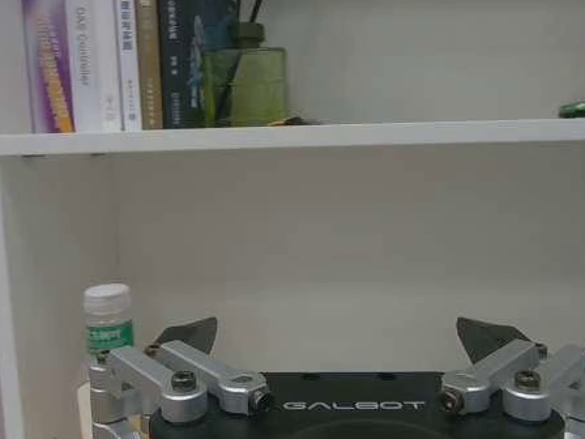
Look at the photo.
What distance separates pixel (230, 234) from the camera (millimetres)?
~702 millimetres
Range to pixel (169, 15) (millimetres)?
~489 millimetres
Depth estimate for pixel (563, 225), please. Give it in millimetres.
~665 millimetres
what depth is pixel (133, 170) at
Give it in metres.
~0.700 metres
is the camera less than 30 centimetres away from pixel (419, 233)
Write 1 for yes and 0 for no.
0
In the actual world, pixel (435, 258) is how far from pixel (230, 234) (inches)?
~10.9 inches
